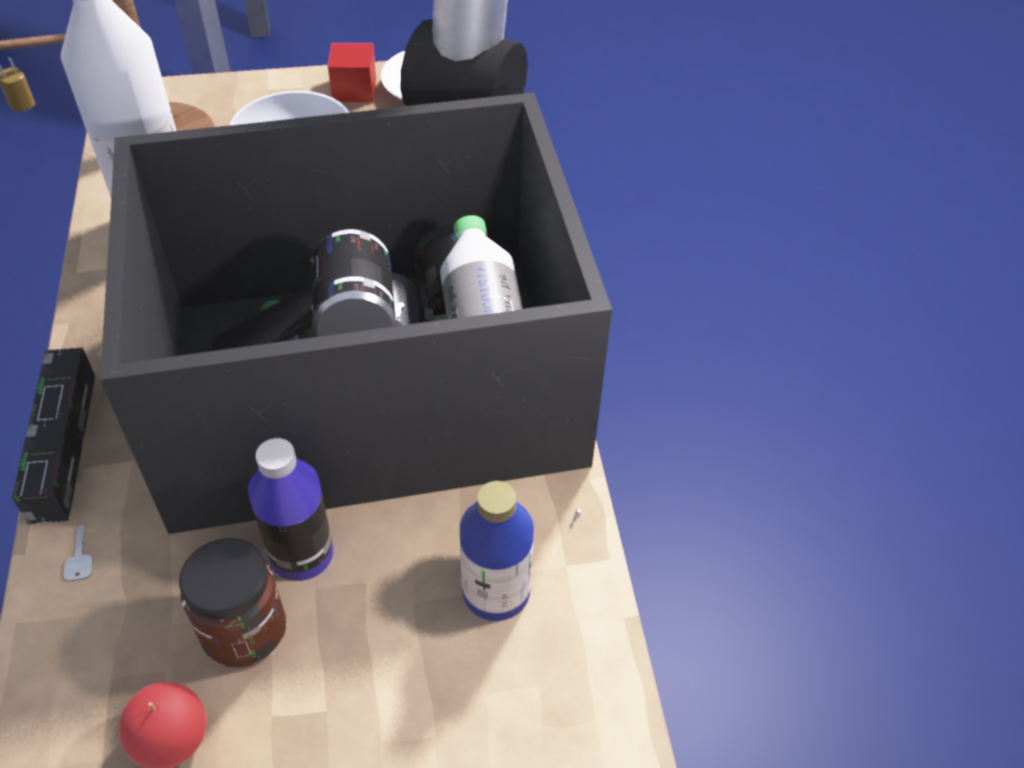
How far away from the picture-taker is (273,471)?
2.740ft

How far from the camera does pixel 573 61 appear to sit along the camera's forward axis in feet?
10.122

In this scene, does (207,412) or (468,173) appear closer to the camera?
(207,412)

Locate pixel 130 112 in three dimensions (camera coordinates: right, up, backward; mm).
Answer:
(-384, 274, -1068)

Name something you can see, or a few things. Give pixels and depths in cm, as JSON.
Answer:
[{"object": "cube", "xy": [352, 72], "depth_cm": 135.9}, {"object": "bottle", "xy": [290, 512], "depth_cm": 86.0}]

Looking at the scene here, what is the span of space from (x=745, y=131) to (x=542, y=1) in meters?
0.841

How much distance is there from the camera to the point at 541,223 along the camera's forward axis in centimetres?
103.0

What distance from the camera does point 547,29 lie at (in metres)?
3.191

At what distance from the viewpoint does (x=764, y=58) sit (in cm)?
310.9

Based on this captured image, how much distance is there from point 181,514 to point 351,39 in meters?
2.475

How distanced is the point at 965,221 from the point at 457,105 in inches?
79.81

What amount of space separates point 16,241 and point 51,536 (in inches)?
72.57

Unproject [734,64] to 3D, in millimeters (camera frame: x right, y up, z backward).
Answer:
(648, 931, -3087)

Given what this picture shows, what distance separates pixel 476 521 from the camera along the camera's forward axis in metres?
0.838

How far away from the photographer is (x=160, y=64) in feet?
9.993

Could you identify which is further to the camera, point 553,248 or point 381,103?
point 381,103

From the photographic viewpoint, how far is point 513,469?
1.001 meters

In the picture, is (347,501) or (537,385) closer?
(537,385)
